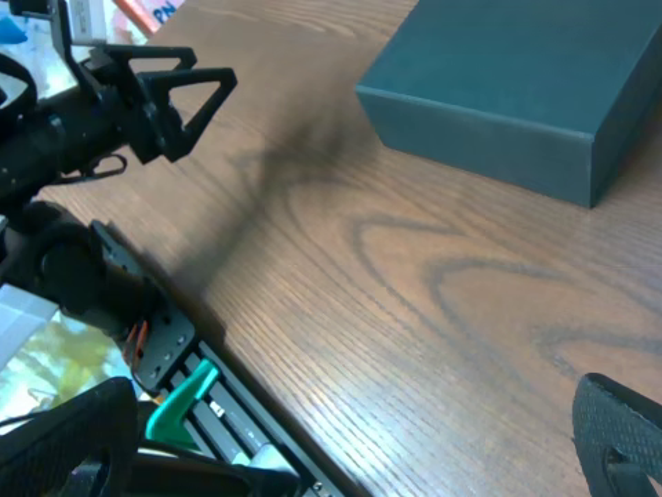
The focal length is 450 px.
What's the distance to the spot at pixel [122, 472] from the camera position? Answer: 91 millimeters
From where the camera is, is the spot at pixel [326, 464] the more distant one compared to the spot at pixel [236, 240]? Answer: no
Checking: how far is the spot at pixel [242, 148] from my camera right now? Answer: 564 millimeters
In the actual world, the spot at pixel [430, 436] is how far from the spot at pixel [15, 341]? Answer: 331 millimeters
